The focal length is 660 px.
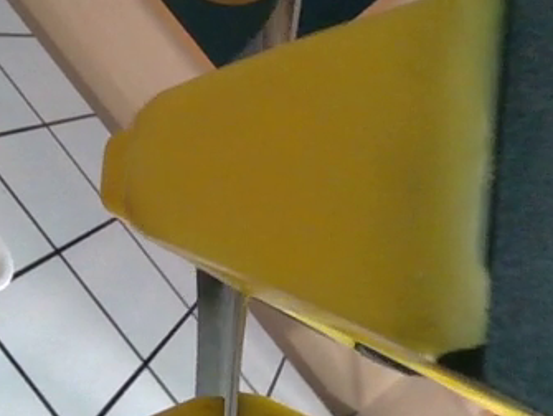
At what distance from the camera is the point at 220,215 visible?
0.064 metres

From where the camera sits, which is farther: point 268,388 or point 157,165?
point 268,388

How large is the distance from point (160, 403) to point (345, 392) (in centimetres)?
30.2

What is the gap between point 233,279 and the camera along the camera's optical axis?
0.214 ft

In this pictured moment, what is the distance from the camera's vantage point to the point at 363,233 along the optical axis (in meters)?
0.057

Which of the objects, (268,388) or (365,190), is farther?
(268,388)

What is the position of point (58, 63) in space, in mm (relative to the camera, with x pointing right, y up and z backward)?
(-217, 144, -628)

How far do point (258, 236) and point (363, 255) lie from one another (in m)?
0.010

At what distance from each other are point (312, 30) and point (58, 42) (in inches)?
10.34

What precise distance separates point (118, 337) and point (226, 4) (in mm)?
354

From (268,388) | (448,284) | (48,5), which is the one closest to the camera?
(448,284)

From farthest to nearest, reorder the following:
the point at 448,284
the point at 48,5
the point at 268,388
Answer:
the point at 48,5 → the point at 268,388 → the point at 448,284

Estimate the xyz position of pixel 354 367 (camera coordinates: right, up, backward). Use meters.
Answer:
(0.078, -0.164, -0.688)

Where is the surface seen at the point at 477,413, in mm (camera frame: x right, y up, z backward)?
(198, -204, -676)

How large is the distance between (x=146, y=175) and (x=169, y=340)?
17.48 inches

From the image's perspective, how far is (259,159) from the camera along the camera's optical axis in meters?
0.062

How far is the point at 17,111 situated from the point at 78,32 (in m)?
0.188

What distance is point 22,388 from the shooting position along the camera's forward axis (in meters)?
0.347

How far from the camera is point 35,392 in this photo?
0.356 metres

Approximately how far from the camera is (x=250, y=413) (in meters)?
0.085

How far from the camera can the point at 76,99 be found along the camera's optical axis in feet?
1.998

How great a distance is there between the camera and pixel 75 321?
418 mm
